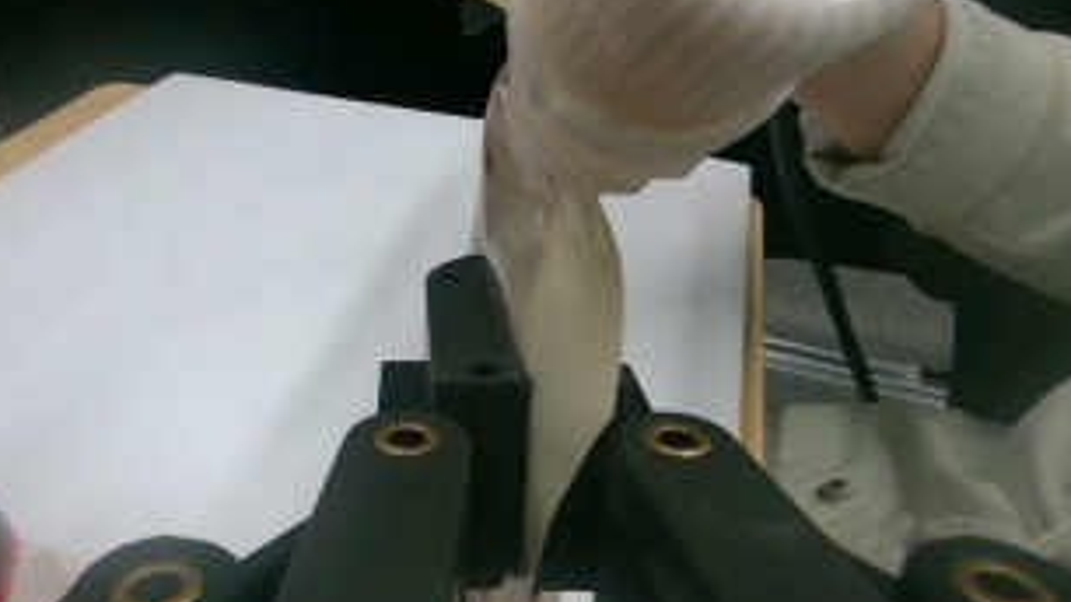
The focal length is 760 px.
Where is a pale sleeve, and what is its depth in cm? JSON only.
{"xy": [1030, 169], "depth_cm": 35.4}
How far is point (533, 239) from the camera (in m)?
0.093
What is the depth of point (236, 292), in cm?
44.3
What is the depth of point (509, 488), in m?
0.086
